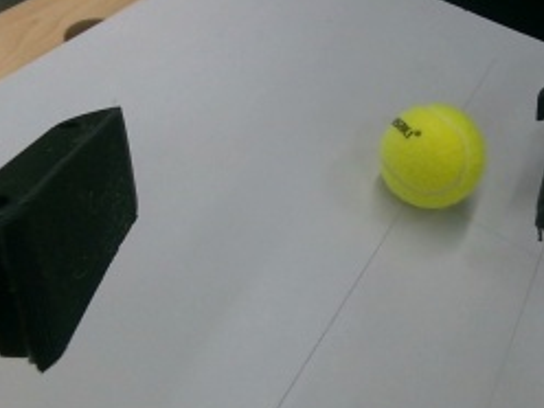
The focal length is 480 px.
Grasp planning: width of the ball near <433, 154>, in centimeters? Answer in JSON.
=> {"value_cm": 6.4}
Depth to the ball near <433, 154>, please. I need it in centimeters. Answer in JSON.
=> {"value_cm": 28.1}
